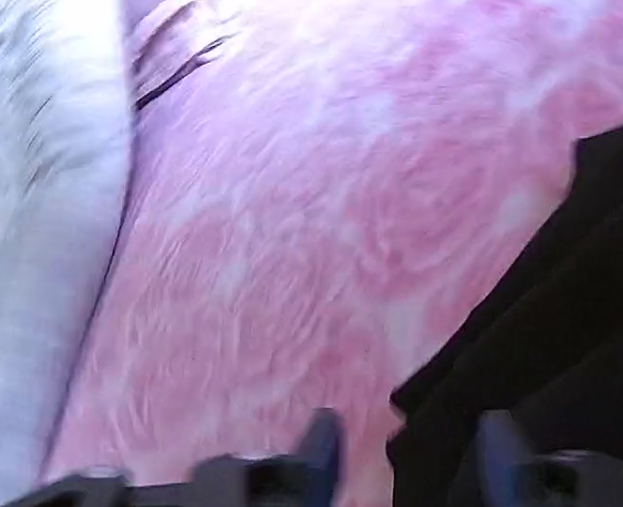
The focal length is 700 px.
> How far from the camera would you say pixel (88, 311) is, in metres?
Maybe 0.658 m.
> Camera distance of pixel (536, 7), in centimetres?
Roughly 35.7 cm from the viewpoint.
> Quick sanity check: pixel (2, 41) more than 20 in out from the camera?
Yep.
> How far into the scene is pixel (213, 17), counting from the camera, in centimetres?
Roughly 75.7 cm.
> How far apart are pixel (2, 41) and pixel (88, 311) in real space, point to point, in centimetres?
Looks like 46.4 cm.
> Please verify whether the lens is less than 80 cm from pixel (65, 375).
Yep.
